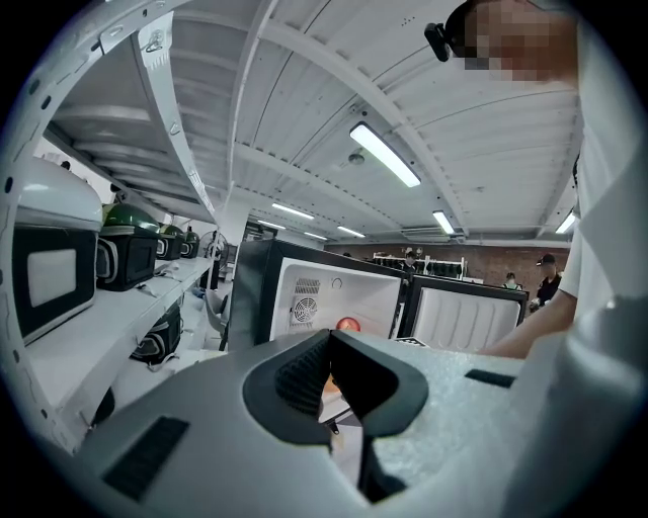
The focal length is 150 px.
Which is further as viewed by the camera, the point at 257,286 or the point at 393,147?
the point at 393,147

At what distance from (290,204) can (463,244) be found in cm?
509.0

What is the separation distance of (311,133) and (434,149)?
1.612 m

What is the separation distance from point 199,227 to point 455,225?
21.035 ft

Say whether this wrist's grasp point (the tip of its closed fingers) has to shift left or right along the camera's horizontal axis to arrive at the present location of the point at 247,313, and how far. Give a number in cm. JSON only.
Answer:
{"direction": "left", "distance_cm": 14.4}

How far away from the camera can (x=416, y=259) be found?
399.4cm

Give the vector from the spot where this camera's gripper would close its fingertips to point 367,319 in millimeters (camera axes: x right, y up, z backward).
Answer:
(133, -159, -380)

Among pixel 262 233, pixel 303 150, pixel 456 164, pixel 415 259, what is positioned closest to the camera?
pixel 456 164

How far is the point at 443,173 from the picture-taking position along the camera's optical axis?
5.887 feet

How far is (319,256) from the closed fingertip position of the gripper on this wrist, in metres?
0.150

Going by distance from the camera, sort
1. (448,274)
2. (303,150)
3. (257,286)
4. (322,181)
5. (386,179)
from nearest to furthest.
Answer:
(257,286) → (303,150) → (386,179) → (322,181) → (448,274)

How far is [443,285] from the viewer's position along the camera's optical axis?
1.206ft

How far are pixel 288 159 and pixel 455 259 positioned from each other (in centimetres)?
471.7

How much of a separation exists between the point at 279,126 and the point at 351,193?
6.650 feet

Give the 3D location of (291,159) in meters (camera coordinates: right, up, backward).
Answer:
(-0.596, 1.691, -2.345)

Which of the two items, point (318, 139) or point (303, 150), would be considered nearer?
point (318, 139)

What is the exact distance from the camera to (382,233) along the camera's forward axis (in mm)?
4379

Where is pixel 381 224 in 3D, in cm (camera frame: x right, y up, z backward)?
(163.2, 97.0, -429.1)

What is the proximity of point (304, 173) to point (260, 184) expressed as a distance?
143.3 cm

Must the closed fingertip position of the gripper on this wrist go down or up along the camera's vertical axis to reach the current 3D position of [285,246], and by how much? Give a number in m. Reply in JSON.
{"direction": "up", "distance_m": 0.068}

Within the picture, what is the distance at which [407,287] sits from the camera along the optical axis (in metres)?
0.413

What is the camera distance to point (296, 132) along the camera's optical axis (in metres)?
1.709

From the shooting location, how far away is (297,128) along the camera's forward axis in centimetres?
165.2

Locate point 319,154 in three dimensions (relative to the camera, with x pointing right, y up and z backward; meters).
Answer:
(-0.097, 1.611, -2.127)

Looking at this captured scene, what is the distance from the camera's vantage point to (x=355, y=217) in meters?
4.348

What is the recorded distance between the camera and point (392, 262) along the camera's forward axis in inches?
164.69

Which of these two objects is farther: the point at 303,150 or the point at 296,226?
the point at 296,226
